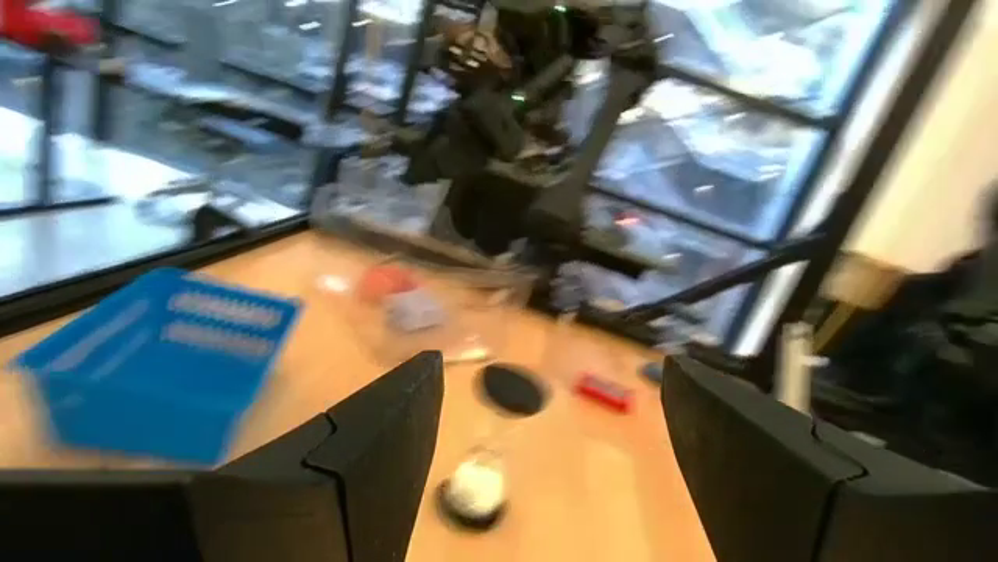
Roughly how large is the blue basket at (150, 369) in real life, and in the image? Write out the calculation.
Physical span: about 13.3 cm
Edges: (48, 337), (256, 392)
Apparent span = sqrt((256 - 48)^2 + (392 - 337)^2) = 215 px
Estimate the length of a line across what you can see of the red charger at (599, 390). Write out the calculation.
Physical span: about 6.0 cm
Edges: (578, 381), (630, 403)
Apparent span = sqrt((630 - 578)^2 + (403 - 381)^2) = 56 px
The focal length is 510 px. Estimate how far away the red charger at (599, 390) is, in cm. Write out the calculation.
Distance = focal length * physical span / apparent span = 510 * 6.0 / 56 = 54.6 cm
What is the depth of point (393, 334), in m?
0.542
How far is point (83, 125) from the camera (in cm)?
333.0
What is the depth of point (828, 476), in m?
0.059
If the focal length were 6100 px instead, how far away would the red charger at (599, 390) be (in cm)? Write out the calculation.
Distance = focal length * physical span / apparent span = 6100 * 6.0 / 56 = 653.6 cm
